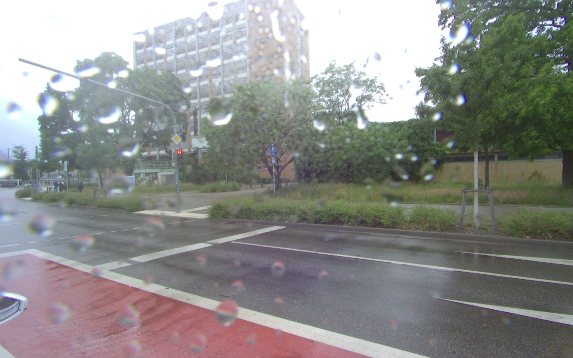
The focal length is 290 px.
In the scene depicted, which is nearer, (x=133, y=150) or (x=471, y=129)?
(x=471, y=129)

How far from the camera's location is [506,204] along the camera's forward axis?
12754 millimetres

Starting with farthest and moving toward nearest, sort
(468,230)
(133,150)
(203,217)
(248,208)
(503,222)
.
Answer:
(133,150), (203,217), (248,208), (468,230), (503,222)

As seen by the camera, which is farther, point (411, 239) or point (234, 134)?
point (234, 134)

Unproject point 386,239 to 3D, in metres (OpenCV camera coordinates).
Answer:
(2.83, 1.49, 8.31)

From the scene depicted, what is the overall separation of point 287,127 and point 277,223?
10353mm

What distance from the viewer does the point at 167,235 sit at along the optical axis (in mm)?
8789

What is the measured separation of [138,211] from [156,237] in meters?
8.83

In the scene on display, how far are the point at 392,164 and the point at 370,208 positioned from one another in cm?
1775

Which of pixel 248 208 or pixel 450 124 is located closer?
pixel 450 124

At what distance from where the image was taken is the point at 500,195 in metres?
13.4

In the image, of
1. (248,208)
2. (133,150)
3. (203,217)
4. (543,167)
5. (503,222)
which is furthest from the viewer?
(133,150)

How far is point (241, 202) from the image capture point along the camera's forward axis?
481 inches

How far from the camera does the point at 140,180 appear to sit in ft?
121

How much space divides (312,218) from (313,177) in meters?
20.2

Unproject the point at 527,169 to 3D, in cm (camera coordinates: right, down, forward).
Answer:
(1889, -115, 2301)

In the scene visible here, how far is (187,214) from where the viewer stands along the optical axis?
1418 centimetres

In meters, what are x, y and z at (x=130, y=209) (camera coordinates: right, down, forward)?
(-8.77, 1.34, 16.39)

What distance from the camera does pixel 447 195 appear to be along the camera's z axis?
14.6 meters

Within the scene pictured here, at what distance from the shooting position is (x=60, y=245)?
748cm

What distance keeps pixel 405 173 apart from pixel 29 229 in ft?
83.7

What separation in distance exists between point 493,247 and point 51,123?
2227 inches

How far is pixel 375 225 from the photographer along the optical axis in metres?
9.26
